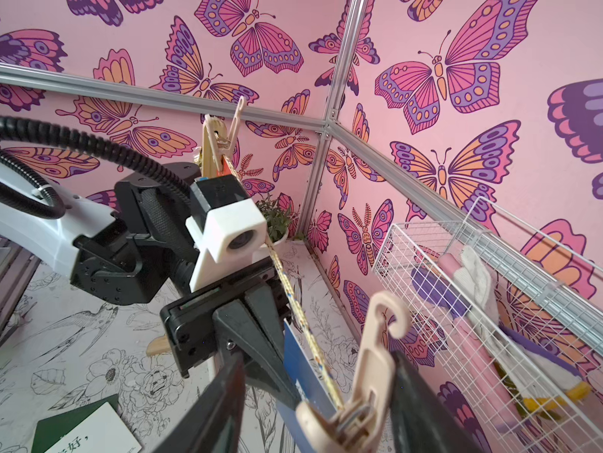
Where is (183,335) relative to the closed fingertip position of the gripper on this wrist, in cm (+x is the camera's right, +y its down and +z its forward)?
(-8.7, 2.1, 8.7)

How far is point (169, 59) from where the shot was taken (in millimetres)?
587

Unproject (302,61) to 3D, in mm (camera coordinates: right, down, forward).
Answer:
(3, -414, 678)

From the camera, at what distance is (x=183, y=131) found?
676 millimetres

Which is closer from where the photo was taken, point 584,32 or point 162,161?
point 584,32

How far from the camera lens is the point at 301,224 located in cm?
96.8

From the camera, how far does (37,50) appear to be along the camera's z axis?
1.694 ft

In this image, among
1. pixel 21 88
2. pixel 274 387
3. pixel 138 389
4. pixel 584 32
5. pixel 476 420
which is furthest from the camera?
pixel 21 88

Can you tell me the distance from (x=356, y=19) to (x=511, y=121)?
1.593 feet

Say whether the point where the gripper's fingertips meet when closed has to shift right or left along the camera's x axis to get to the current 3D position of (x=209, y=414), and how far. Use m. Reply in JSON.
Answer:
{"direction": "left", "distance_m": 0.030}

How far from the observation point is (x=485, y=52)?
0.382m

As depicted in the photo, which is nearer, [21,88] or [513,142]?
[513,142]

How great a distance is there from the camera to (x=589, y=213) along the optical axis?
0.285m

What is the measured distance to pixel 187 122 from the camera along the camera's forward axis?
2.189 ft

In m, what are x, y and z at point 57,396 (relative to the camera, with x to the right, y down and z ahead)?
(-0.410, 0.267, 0.459)

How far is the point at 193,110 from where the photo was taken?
25.00 inches

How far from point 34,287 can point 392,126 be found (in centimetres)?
86.9

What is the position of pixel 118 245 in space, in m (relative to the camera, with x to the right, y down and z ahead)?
(-0.174, 0.017, 0.255)

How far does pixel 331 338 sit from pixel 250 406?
23.9 cm

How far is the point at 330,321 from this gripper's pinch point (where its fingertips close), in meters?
0.630

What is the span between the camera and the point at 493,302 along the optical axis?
0.281 meters

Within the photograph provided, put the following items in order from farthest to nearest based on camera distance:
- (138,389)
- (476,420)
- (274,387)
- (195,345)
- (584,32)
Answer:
1. (138,389)
2. (476,420)
3. (584,32)
4. (195,345)
5. (274,387)

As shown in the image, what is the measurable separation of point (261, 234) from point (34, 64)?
687mm

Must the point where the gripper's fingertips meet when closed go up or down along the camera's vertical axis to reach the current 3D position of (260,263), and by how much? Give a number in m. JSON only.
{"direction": "up", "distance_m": 0.020}

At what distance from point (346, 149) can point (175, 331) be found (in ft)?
2.154

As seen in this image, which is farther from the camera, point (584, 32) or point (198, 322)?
point (584, 32)

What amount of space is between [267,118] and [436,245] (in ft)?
1.736
